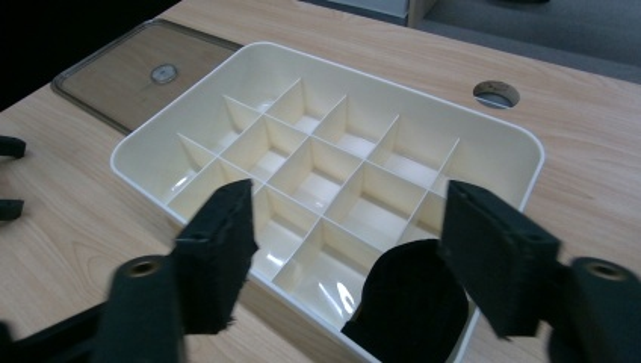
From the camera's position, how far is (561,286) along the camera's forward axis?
0.064 metres

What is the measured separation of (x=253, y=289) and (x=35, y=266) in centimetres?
21.0

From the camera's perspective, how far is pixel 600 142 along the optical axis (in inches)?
12.69

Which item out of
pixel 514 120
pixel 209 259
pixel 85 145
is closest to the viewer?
pixel 209 259

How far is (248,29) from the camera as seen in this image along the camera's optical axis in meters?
0.513

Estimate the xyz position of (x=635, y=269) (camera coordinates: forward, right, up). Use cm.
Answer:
(25.0, 24.2, -6.8)

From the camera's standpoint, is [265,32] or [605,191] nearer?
[605,191]

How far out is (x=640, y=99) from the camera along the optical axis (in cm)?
35.1

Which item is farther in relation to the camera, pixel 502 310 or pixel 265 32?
pixel 265 32

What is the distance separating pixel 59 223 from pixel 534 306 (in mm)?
403

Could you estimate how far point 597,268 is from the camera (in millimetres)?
62

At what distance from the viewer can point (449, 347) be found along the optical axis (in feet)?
0.608

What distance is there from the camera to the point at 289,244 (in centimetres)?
28.9

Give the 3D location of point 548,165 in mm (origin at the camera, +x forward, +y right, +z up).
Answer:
(313, 219, 15)

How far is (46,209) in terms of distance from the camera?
34.0 cm

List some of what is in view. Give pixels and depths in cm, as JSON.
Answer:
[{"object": "white divided plastic tray", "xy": [522, 152], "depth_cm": 24.8}]

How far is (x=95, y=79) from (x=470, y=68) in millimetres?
516

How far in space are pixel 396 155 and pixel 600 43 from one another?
4.285 feet
